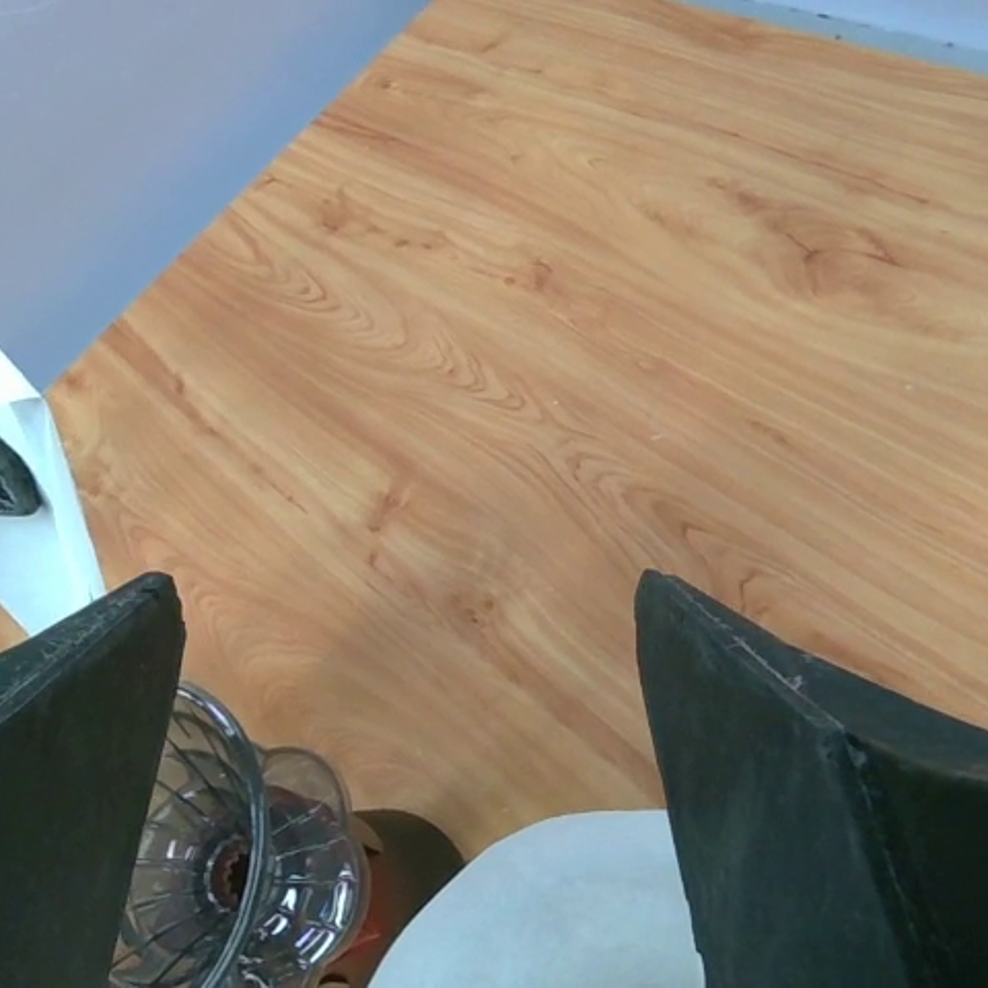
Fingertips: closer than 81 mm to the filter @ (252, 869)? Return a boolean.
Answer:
False
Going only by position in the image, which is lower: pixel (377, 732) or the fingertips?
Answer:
Pixel (377, 732)
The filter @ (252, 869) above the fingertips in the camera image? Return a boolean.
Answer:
False
